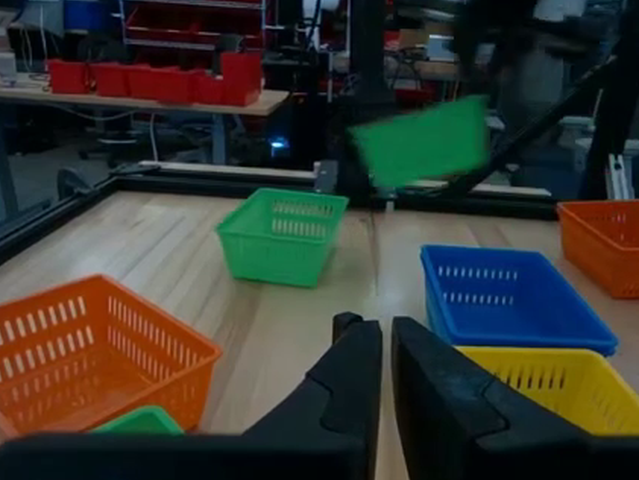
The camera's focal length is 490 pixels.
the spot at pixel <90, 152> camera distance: 378 centimetres
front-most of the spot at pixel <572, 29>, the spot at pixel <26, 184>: the spot at pixel <572, 29>
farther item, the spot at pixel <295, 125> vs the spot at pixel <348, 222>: the spot at pixel <295, 125>
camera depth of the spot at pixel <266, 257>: 50 centimetres
